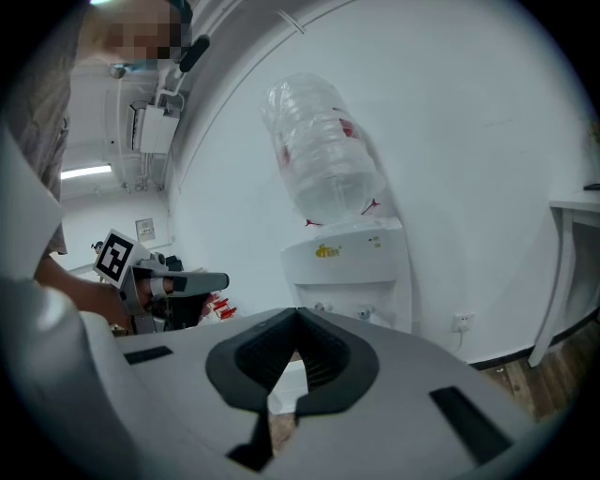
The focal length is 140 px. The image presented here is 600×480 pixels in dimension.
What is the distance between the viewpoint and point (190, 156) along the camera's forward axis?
1485 mm

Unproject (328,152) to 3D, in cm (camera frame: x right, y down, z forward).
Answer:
(6.7, -20.0, 30.1)

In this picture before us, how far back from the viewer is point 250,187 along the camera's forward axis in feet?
2.77

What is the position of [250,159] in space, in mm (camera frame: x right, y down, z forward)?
(-312, -492, 806)

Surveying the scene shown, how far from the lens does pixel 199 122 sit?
49.63 inches

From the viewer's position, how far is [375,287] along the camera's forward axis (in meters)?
0.29

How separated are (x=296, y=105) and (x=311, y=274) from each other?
17.65 inches

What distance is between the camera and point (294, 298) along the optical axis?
395mm

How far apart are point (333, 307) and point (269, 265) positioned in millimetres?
577

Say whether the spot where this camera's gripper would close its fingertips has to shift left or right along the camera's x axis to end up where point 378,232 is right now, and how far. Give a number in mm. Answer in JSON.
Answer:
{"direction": "right", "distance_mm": 148}

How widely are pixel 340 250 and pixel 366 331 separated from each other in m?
0.23

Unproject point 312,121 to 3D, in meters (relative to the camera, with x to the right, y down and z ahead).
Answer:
(0.032, -0.291, 0.296)

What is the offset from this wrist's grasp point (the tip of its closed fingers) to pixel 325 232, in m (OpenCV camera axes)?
(0.069, -0.064, 0.228)

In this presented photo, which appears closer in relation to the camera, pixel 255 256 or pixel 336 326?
pixel 336 326

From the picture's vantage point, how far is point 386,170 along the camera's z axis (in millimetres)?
431

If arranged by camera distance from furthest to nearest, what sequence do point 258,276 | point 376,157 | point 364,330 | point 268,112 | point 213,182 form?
point 213,182
point 258,276
point 376,157
point 268,112
point 364,330

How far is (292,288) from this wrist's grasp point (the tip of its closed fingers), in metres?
0.30

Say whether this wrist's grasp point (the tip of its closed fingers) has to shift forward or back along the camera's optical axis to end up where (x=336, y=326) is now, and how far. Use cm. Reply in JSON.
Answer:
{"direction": "back", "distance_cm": 3.2}

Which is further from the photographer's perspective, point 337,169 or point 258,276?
point 258,276

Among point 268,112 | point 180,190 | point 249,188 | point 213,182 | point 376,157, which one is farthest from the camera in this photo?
point 180,190

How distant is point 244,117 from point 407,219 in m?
1.16

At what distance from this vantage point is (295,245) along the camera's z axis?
34.9 centimetres

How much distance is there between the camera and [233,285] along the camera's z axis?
4.004 ft

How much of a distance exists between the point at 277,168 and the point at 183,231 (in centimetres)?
243.7

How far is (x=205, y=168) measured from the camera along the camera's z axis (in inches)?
47.84

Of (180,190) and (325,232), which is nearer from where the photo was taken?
(325,232)

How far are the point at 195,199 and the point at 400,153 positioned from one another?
199.0cm
